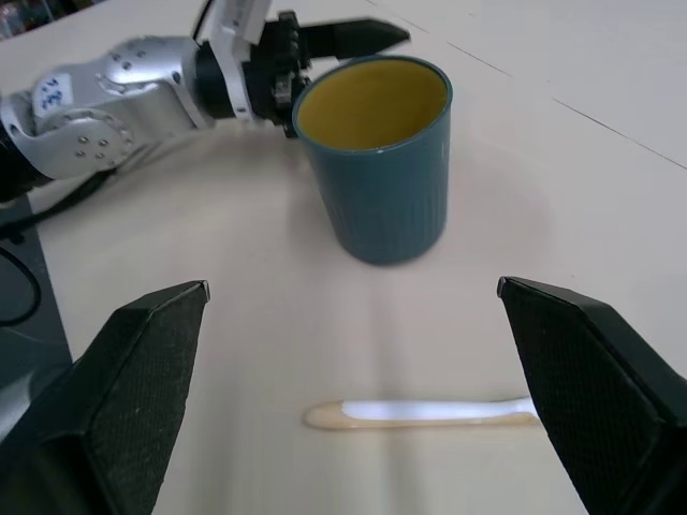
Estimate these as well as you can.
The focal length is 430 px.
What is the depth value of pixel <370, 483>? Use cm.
about 19.8 centimetres

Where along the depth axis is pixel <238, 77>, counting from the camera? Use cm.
about 25.7 centimetres

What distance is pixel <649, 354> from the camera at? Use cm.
about 6.5 centimetres

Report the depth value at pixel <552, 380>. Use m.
about 0.080 metres

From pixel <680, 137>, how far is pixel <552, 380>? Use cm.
about 30.5 centimetres

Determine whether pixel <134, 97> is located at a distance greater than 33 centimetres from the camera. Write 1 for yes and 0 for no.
0

